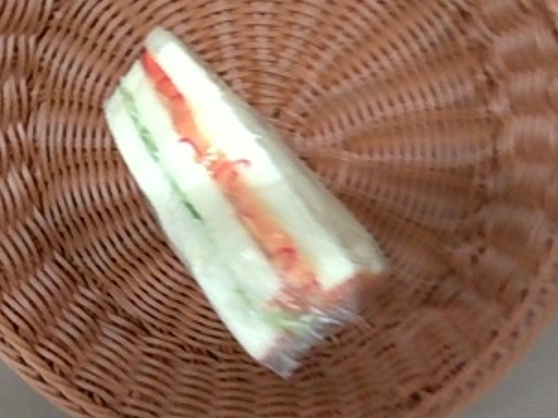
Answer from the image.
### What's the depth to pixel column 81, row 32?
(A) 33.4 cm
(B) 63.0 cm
(A) 33.4 cm

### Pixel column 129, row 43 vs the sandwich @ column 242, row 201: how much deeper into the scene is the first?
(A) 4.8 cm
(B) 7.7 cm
(B) 7.7 cm

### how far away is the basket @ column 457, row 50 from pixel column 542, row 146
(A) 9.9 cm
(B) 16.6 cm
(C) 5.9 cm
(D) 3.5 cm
(C) 5.9 cm

